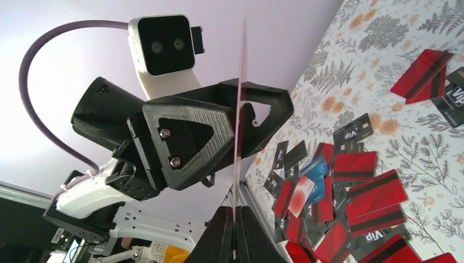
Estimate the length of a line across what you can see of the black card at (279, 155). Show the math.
Actual size ≈ 8.1 cm
Edge pixels: (277, 169), (283, 141)
Apparent size = sqrt((283 - 277)^2 + (169 - 141)^2) = 29 px
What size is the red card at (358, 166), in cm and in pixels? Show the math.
Actual size ≈ 7.9 cm
Edge pixels: (334, 166), (375, 166)
Apparent size = 375 - 334 = 41 px
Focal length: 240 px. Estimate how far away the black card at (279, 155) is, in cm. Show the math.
Depth = focal length * actual size / apparent size = 240 * 8.1 / 29 = 67.0 cm
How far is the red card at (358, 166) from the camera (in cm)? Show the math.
Depth = focal length * actual size / apparent size = 240 * 7.9 / 41 = 46.2 cm
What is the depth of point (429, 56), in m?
0.39
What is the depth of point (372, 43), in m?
0.52
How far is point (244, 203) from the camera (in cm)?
74.4
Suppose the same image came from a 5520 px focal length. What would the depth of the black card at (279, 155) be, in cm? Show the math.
Depth = focal length * actual size / apparent size = 5520 * 8.1 / 29 = 1541.8 cm
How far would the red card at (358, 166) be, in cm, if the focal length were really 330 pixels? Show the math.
Depth = focal length * actual size / apparent size = 330 * 7.9 / 41 = 63.6 cm
